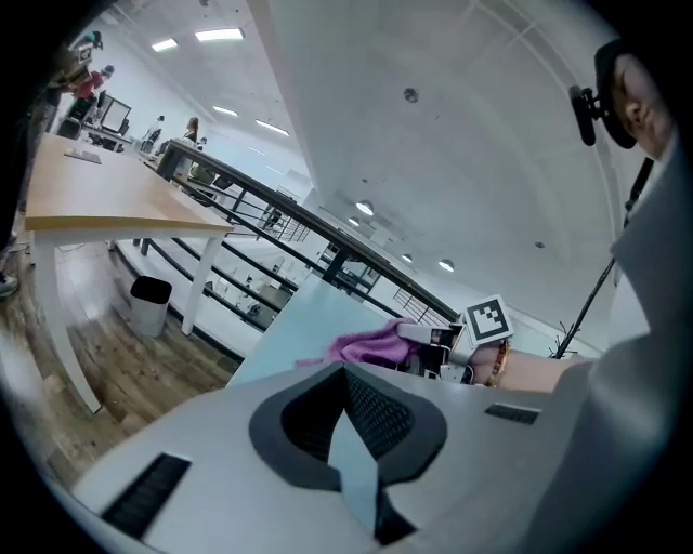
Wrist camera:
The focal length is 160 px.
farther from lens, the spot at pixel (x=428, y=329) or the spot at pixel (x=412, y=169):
the spot at pixel (x=412, y=169)
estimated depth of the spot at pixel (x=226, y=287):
3.49 metres
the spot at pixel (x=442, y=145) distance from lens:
2.16 metres
